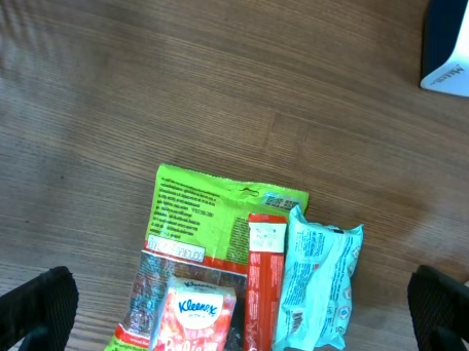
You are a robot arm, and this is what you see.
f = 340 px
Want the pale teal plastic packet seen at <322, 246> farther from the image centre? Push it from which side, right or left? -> left
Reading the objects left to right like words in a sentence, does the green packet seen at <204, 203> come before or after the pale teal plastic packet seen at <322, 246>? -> before
